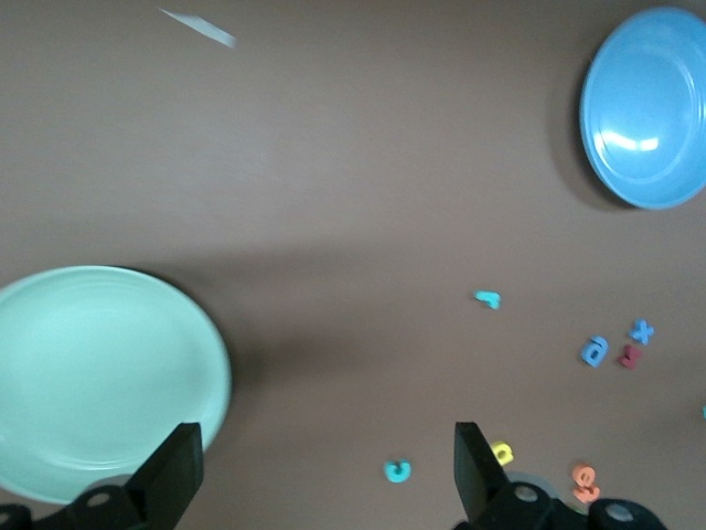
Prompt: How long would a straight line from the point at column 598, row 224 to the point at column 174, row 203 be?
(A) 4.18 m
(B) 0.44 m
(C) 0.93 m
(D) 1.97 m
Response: (B)

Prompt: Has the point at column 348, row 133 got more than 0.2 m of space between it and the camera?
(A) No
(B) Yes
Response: (B)

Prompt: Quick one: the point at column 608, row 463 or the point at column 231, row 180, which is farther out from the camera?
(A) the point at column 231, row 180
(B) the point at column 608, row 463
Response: (B)

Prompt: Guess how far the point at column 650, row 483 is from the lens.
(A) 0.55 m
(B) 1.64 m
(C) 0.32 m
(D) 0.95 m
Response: (A)

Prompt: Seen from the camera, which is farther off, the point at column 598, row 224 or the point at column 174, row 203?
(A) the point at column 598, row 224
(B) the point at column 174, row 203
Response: (A)

